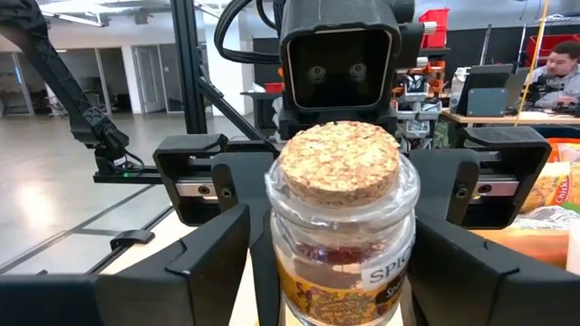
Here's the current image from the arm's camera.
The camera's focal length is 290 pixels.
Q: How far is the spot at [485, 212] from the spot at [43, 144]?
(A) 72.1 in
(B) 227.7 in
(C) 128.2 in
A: (B) 227.7 in
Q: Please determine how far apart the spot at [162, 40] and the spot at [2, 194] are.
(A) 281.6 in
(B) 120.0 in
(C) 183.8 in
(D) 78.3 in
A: (B) 120.0 in
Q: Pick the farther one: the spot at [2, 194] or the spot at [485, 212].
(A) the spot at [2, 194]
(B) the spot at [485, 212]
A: (A) the spot at [2, 194]
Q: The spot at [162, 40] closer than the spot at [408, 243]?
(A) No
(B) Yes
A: (A) No
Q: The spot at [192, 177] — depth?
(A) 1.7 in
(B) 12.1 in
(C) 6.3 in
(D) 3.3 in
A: (C) 6.3 in
